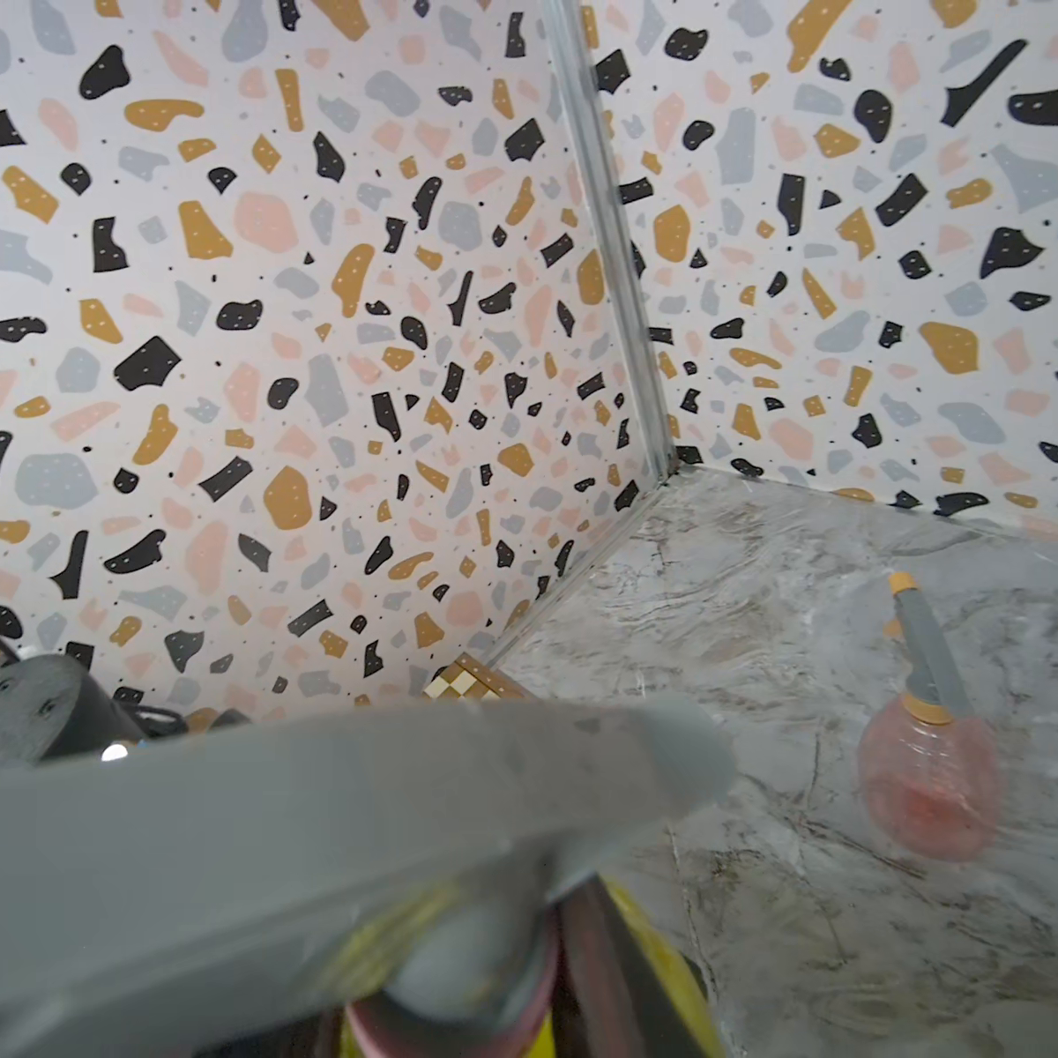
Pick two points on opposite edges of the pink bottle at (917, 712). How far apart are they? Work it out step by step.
Physical size ≈ 21.2 cm
Opposite edges: (892, 574), (945, 860)
Apparent size = √((945 − 892)² + (860 − 574)²) = 291 px
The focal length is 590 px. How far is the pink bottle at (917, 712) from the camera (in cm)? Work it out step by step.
Distance = focal length × physical size / apparent size = 590 × 21.2 / 291 = 43.0 cm
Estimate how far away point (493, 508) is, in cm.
82.0
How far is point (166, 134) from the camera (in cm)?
53.0
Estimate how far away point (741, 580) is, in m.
0.710
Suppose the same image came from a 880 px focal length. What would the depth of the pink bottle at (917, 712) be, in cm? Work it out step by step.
Distance = focal length × physical size / apparent size = 880 × 21.2 / 291 = 64.1 cm
